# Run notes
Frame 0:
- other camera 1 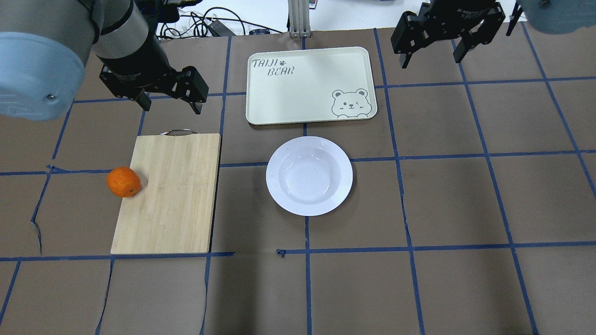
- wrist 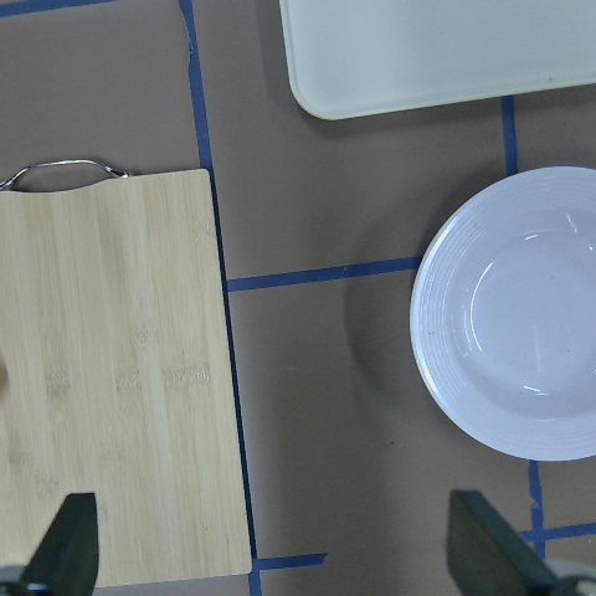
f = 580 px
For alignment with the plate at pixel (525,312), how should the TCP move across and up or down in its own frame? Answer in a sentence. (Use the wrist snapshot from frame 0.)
Shift 8.9 in right and 0.6 in up.
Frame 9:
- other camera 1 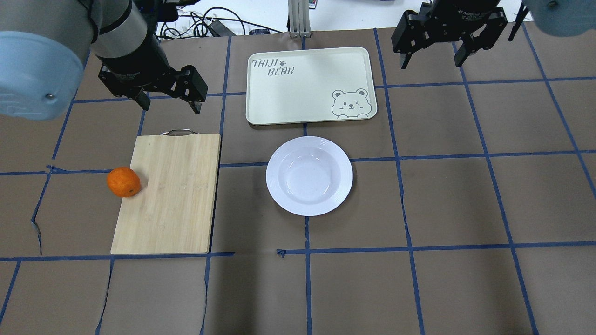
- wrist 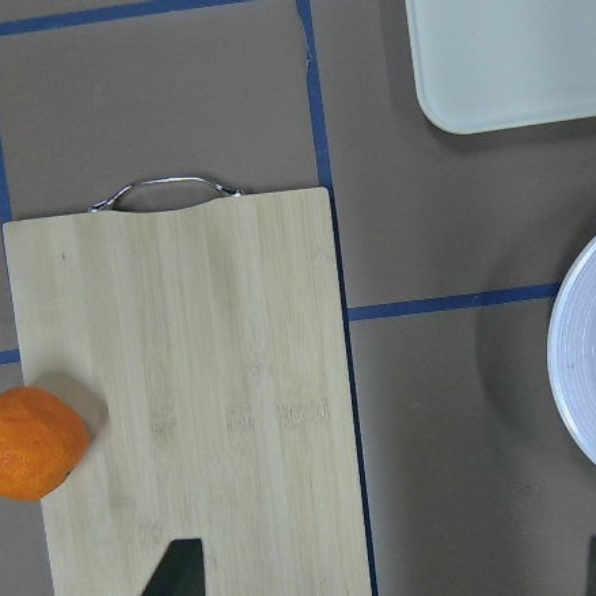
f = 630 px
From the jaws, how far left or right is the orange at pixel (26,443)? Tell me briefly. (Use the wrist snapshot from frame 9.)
Estimate: 8.8 in left.
